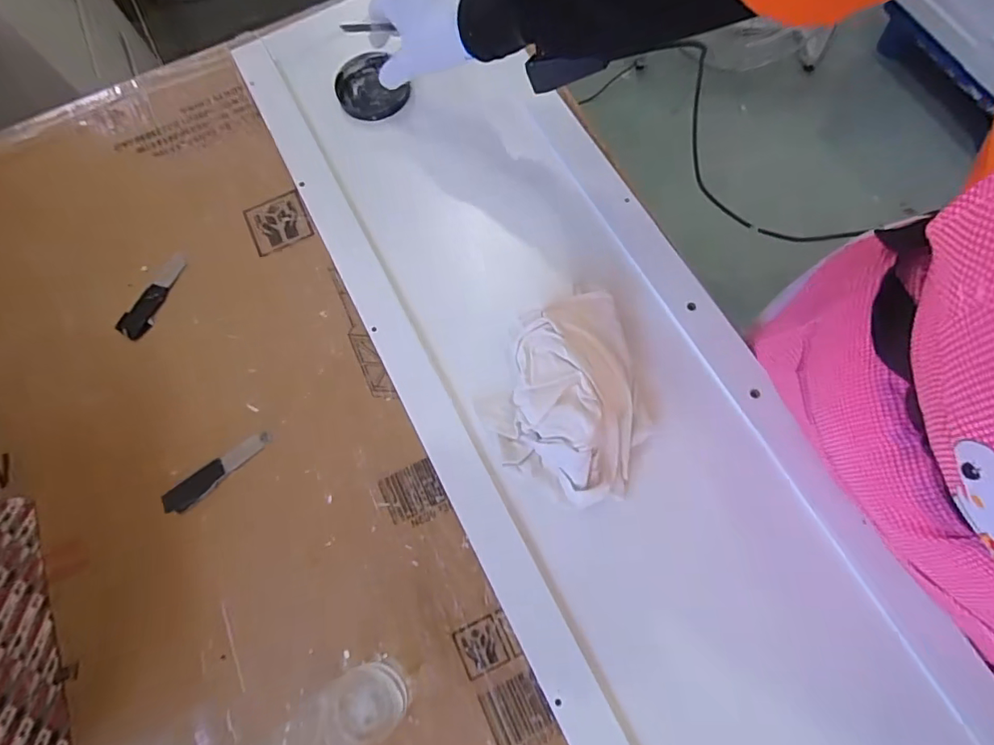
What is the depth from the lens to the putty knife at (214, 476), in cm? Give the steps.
Edges: (164, 510), (269, 433)
Physical size across the view ≈ 11.9 cm
Size in pixels = √((269 − 164)² + (510 − 433)²) = 130 px
Focal length ≈ 520 px
Distance from the camera = focal length × physical size ÷ size in pixels = 520 × 11.9 ÷ 130 = 47.6 cm
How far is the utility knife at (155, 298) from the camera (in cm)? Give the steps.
Edges: (186, 259), (122, 335)
Physical size across the view ≈ 10.1 cm
Size in pixels = √((186 − 122)² + (335 − 259)²) = 99 px
Distance from the camera = focal length × physical size ÷ size in pixels = 520 × 10.1 ÷ 99 = 53.1 cm
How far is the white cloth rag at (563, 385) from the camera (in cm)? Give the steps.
Edges: (534, 312), (591, 505)
Physical size across the view ≈ 17.3 cm
Size in pixels = √((591 − 534)² + (505 − 312)²) = 201 px
Distance from the camera = focal length × physical size ÷ size in pixels = 520 × 17.3 ÷ 201 = 44.8 cm
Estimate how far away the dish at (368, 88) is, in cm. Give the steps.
Edges: (334, 86), (411, 86)
Physical size across the view ≈ 8.5 cm
Size in pixels = 411 − 334 = 77 px
Distance from the camera = focal length × physical size ÷ size in pixels = 520 × 8.5 ÷ 77 = 57.4 cm
